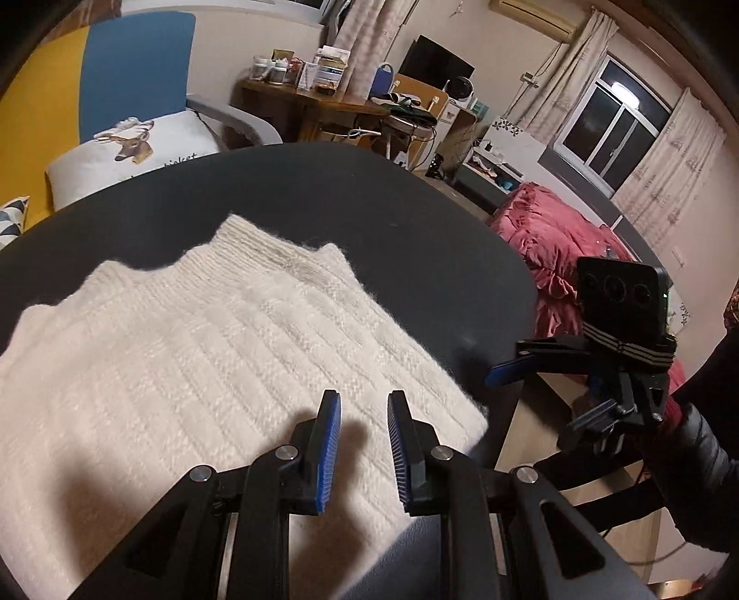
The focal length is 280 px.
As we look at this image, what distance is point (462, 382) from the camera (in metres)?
0.24

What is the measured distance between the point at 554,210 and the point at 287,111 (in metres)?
1.41

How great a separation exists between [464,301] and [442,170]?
2562 mm

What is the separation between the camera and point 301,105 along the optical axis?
0.82 meters

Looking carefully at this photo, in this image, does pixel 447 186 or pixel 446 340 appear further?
pixel 447 186

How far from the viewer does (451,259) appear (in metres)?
0.38

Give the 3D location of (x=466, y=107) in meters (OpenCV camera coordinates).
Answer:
(0.874, -1.811, 1.769)

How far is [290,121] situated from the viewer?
106.1 cm

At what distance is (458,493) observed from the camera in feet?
0.19

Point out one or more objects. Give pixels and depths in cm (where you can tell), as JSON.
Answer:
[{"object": "deer-print pillow", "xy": [134, 147]}, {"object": "red quilt", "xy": [554, 240], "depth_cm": 69.5}, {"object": "round black table", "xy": [369, 207], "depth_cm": 39.6}, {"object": "cream knitted sweater", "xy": [194, 350]}, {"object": "cluttered wooden desk", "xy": [323, 96], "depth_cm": 84.9}]

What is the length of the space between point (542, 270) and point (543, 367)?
0.64m

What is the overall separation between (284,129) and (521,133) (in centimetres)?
217.6

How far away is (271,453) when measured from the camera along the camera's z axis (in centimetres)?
7.3

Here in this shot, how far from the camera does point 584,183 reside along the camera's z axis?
5.987ft

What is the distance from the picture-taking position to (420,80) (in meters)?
1.60

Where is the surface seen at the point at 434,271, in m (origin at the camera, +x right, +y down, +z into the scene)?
(0.089, -0.063, 0.341)

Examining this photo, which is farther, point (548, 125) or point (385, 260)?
point (548, 125)

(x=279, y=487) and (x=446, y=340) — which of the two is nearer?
(x=279, y=487)
